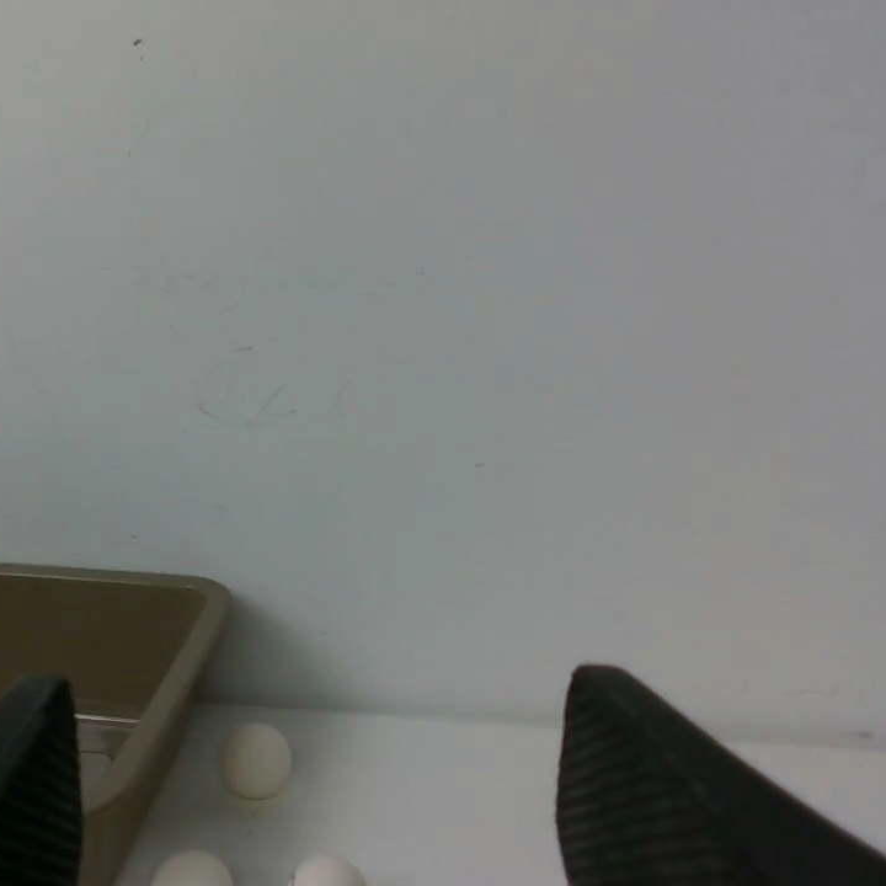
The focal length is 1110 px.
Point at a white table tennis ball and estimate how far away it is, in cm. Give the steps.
Location: (255, 752)
Endpoints: (255, 724), (255, 799)
Size in the image = 799 - 724 = 75 px
True size ≈ 4.0 cm
Distance = focal length · true size / size in the image = 1110 · 4.0 / 75 = 59.2 cm
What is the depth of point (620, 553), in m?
0.634
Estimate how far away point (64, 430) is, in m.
0.677
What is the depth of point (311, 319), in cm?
62.0
